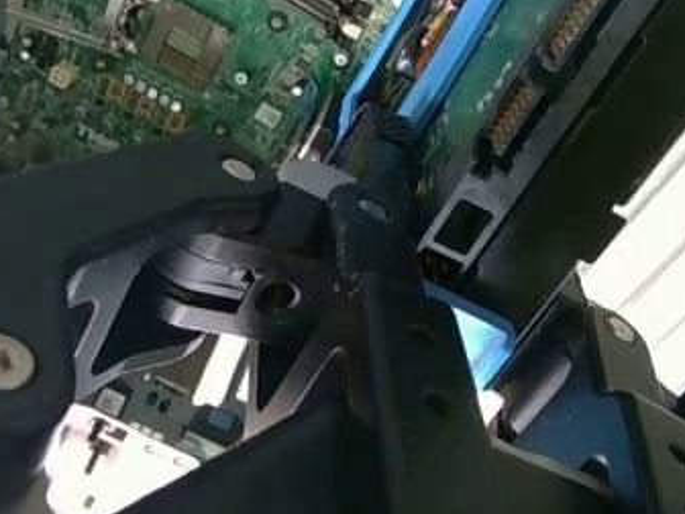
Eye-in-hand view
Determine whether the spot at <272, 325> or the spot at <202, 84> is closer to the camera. spot at <272, 325>
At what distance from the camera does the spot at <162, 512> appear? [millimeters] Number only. 67
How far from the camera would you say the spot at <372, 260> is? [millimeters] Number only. 105
